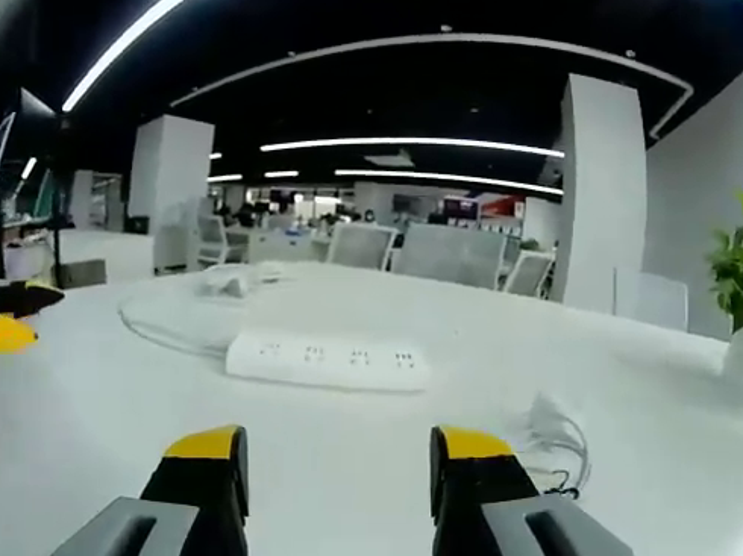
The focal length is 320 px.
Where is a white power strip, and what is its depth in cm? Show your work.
Pixel: (278, 355)
Edges: (228, 350), (429, 372)
Apparent size = sqrt((429 - 228)^2 + (372 - 350)^2) = 202 px
True size: about 20.0 cm
Distance = focal length * true size / apparent size = 320 * 20.0 / 202 = 31.7 cm
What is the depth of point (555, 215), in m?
3.584
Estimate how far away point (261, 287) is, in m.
0.717
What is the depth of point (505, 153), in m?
3.678
